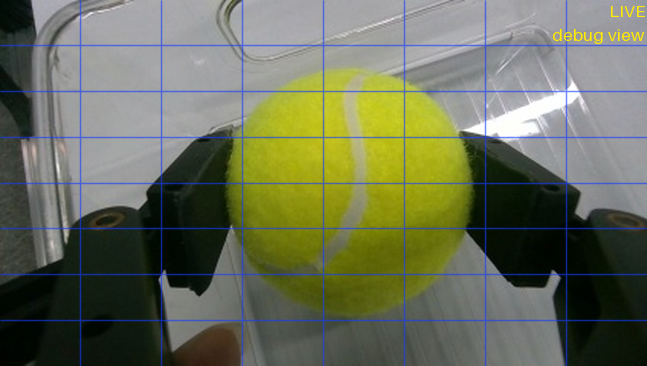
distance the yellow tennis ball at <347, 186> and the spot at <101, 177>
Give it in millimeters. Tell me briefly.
Around 123 mm.

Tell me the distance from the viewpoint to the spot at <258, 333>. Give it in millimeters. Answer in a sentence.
Its depth is about 121 mm.

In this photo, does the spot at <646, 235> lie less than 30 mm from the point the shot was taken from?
no

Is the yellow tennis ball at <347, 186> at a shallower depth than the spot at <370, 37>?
yes

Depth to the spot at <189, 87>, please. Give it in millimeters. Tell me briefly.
Around 148 mm.

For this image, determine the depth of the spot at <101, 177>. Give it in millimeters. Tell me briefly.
Close to 145 mm.

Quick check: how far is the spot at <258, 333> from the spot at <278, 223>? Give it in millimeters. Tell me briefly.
Straight line: 59 mm.

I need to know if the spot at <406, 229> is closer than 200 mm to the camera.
yes

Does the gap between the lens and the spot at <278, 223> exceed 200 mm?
no

